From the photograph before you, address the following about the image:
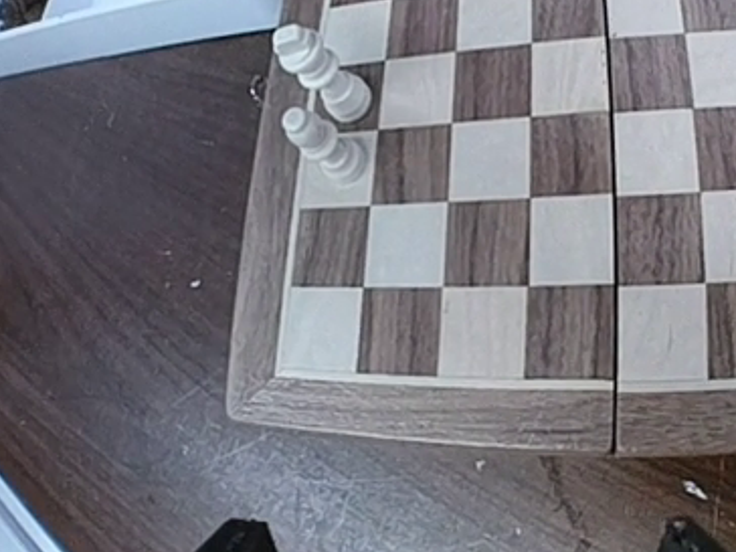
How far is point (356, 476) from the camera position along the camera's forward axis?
258 millimetres

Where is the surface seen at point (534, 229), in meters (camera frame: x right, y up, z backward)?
(0.056, 0.015, -0.224)

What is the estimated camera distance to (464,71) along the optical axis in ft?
0.814

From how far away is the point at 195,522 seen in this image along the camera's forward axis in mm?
282

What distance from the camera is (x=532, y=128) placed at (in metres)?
0.232

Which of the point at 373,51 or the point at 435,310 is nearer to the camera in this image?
the point at 435,310

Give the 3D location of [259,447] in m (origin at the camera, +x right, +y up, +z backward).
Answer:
(-0.045, -0.071, -0.277)

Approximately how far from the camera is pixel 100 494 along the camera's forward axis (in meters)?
0.305

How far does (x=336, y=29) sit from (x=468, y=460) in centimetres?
18.2

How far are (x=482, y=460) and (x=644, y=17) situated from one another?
6.78 inches

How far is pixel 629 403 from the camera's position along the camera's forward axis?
7.87 inches

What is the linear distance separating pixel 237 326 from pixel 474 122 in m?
0.119

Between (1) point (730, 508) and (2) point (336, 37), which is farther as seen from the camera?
(2) point (336, 37)

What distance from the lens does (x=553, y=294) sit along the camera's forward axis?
0.217 meters

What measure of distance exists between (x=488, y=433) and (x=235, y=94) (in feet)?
0.668

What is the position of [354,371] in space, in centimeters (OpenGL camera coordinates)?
(-0.5, -3.3, -24.0)

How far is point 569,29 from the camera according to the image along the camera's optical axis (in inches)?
9.23

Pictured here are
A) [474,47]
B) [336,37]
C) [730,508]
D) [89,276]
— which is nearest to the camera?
[730,508]

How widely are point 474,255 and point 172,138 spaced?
180 mm

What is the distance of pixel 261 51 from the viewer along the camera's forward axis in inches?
12.74

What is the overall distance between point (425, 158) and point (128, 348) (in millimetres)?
171

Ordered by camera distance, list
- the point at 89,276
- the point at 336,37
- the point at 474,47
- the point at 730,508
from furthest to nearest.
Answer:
the point at 89,276
the point at 336,37
the point at 474,47
the point at 730,508

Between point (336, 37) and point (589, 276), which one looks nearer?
point (589, 276)
